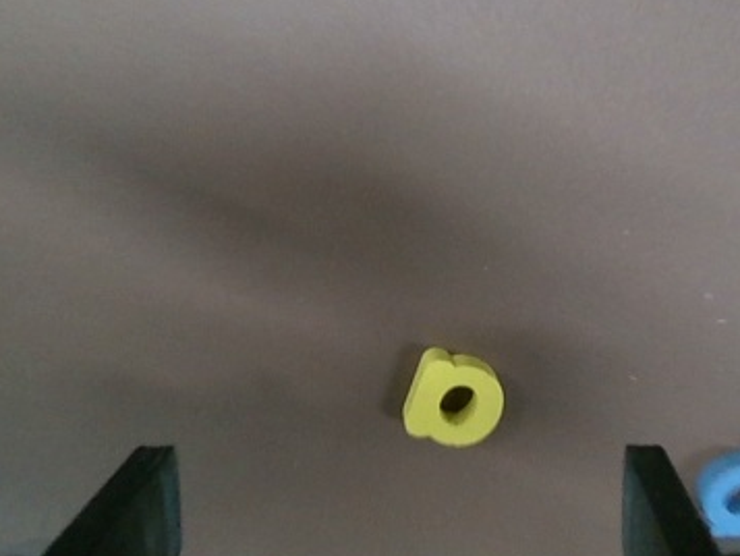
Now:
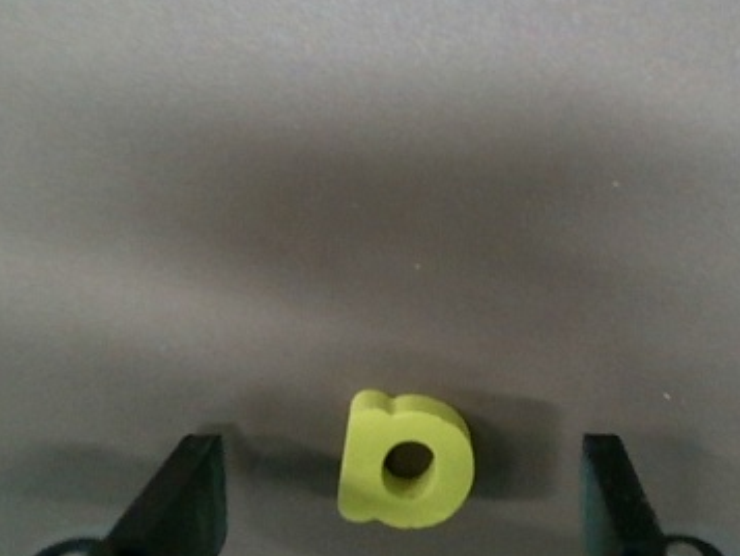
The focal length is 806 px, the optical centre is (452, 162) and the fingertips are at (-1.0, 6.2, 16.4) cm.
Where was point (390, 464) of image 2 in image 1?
[444, 399]
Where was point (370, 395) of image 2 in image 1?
[437, 351]
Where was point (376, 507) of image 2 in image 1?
[430, 427]
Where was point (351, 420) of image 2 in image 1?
[421, 366]
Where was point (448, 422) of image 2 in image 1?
[490, 376]
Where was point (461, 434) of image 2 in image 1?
[497, 385]
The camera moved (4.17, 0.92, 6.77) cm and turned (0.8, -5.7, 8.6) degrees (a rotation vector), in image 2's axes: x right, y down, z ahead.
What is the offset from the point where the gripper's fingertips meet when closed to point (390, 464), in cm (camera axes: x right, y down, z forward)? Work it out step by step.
Same point in image 1: (444, 399)
Lens distortion: small
With the camera's turn undone = (444, 399) rotated by (-0.8, 5.7, -8.6) degrees = (561, 405)
Disparity in x = 561 - 390 = 171 px
Pixels from centre = 561 - 452 = 109 px
Depth = (focal length · move right - pixels from centre · move ahead) / disparity = (806 · 4.17 - 109 · 6.77) / 171 = (3361.02 - 737.93) / 171 = 2623.09 / 171 = 15.3 cm
Right of the camera = (x - centre x) · depth / focal length = (390 - 452) · 15.3 / 806 = -1.2 cm
Down from the camera = (y - centre y) · depth / focal length = (464 - 162) · 15.3 / 806 = 5.7 cm
From the fingertips = (right, down, depth) - fingertips = (-1.2, 5.7, 15.3) - (-1.0, 6.2, 16.4) = (-0.2, -0.5, -1.1) cm
Would the fingertips close on that exact spot? yes
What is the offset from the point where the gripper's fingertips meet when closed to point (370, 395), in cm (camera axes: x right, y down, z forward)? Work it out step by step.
Same point in image 1: (437, 351)
Lens distortion: small
With the camera's turn undone = (437, 351) rotated by (-0.8, 5.7, -8.6) degrees = (547, 358)
Disparity in x = 547 - 370 = 177 px
Pixels from centre = 547 - 452 = 95 px
Depth = (focal length · move right - pixels from centre · move ahead) / disparity = (806 · 4.17 - 95 · 6.77) / 177 = (3361.02 - 643.15) / 177 = 2717.87 / 177 = 15.4 cm
Right of the camera = (x - centre x) · depth / focal length = (370 - 452) · 15.4 / 806 = -1.6 cm
Down from the camera = (y - centre y) · depth / focal length = (395 - 162) · 15.4 / 806 = 4.5 cm
From the fingertips = (right, down, depth) - fingertips = (-1.6, 4.5, 15.4) - (-1.0, 6.2, 16.4) = (-0.6, -1.7, -1.0) cm
Would the fingertips close on that exact spot? no
